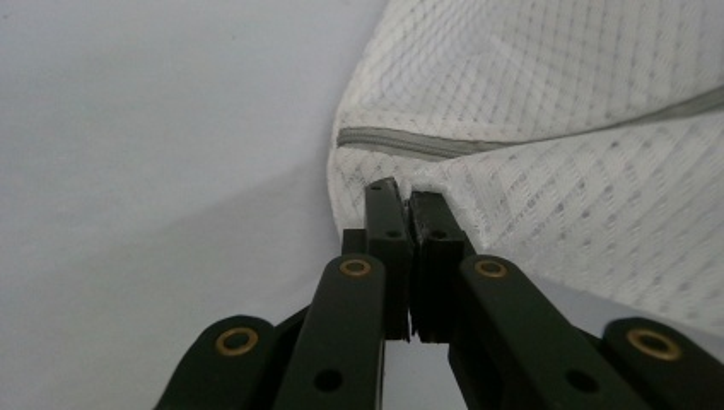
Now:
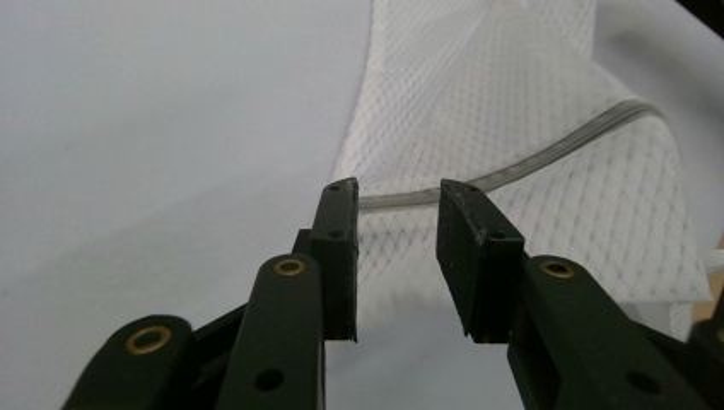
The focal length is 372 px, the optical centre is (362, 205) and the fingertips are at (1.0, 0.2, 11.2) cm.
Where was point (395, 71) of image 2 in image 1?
out of view
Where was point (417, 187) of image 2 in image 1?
[464, 133]
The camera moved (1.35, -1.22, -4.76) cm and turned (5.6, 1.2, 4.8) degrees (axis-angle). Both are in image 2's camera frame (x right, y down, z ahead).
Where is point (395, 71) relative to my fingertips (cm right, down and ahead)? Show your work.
Match in image 1: out of view, so can't triangulate
Depth ≈ 25.8 cm
Right of the camera = (x - centre x) * depth / focal length = (395 - 362) * 25.8 / 372 = 2.3 cm
Down from the camera = (y - centre y) * depth / focal length = (71 - 205) * 25.8 / 372 = -9.3 cm
Offset = (right, down, depth) - fingertips = (2.3, -9.3, 25.8) - (1.0, 0.2, 11.2) = (1.3, -9.5, 14.6) cm
Between the fingers? no
